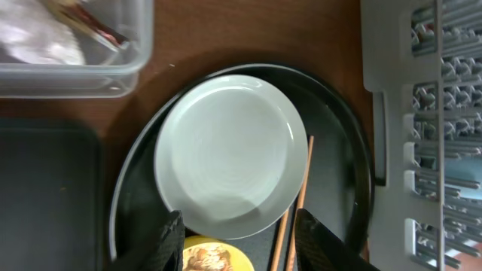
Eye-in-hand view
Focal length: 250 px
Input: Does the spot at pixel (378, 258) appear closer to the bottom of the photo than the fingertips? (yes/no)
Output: Yes.
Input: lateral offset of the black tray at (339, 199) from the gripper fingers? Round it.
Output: Right: 6 in.
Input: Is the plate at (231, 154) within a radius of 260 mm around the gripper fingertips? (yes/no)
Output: Yes.
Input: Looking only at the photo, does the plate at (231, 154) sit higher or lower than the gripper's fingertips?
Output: Higher.
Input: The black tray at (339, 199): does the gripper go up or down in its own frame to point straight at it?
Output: Down.
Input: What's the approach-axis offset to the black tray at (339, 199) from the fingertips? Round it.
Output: 9 in.
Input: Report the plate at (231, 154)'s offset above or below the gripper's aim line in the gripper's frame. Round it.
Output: Down: 3 in.
